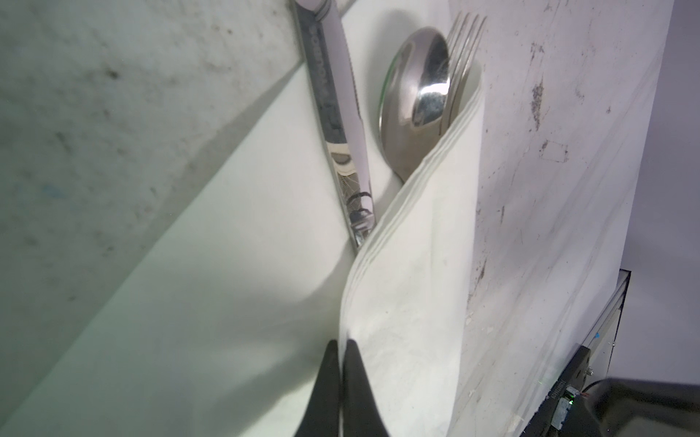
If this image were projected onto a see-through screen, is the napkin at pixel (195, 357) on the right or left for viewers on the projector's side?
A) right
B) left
B
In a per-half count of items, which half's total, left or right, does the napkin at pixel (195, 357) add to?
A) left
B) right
A
